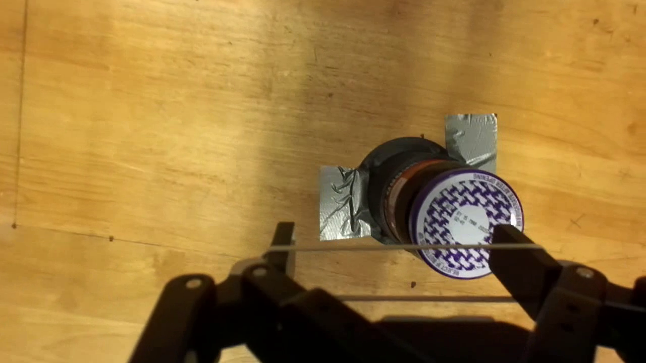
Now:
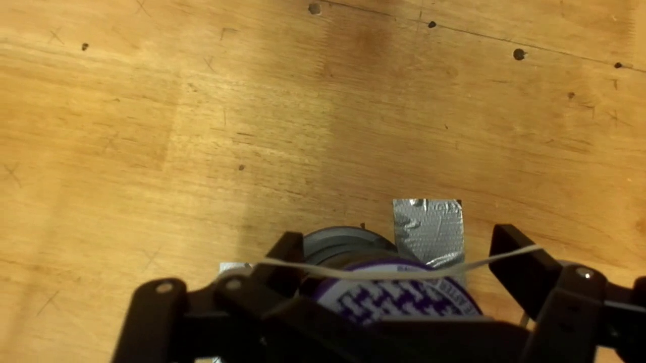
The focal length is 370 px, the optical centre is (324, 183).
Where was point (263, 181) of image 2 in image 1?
[347, 104]
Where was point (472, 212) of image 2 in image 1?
[504, 122]
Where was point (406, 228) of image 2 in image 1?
[454, 136]
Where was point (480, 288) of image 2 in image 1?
[505, 177]
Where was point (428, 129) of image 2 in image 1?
[476, 57]
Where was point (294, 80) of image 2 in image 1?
[369, 19]
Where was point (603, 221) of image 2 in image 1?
[603, 126]
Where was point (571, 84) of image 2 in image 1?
[597, 12]
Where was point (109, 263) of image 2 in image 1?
[242, 169]
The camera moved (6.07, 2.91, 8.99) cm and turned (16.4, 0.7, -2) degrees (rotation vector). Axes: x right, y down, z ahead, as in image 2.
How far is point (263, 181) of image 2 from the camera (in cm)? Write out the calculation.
Same point in image 1: (347, 104)
Lens distortion: small
Without the rotation = (347, 104) rotated by (-16.4, -0.7, 2) degrees = (343, 212)
Disparity in x = 343 - 263 = 80 px
Pixels from centre = 343 - 324 = 19 px
Depth = (focal length · move right - pixels from centre · move ahead) / disparity = (370 · 6.07 - 19 · 8.99) / 80 = (2245.9 - 170.81) / 80 = 2075.09 / 80 = 25.9 cm
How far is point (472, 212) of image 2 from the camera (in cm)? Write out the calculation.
Same point in image 1: (504, 122)
Lens distortion: small
Without the rotation = (504, 122) rotated by (-16.4, -0.7, 2) degrees = (498, 235)
Disparity in x = 498 - 472 = 26 px
Pixels from centre = 498 - 324 = 174 px
Depth = (focal length · move right - pixels from centre · move ahead) / disparity = (370 · 6.07 - 174 · 8.99) / 26 = (2245.9 - 1564.26) / 26 = 681.64 / 26 = 26.2 cm
